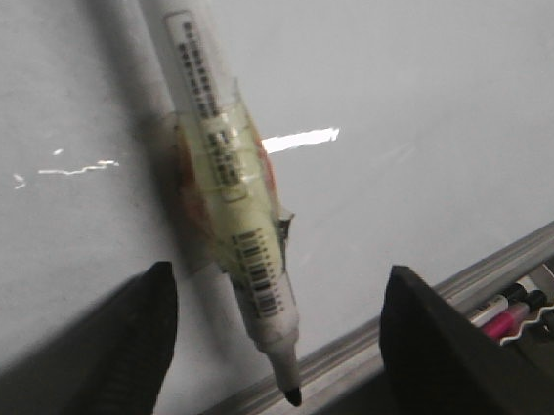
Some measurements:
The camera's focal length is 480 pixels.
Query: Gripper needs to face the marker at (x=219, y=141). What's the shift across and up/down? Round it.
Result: 1 cm left and 4 cm up in the gripper frame.
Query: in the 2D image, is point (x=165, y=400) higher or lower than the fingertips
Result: Point (x=165, y=400) is lower in the 2D image.
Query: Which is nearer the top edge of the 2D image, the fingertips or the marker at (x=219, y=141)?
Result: The marker at (x=219, y=141) is nearer the top of the 2D image than the fingertips.
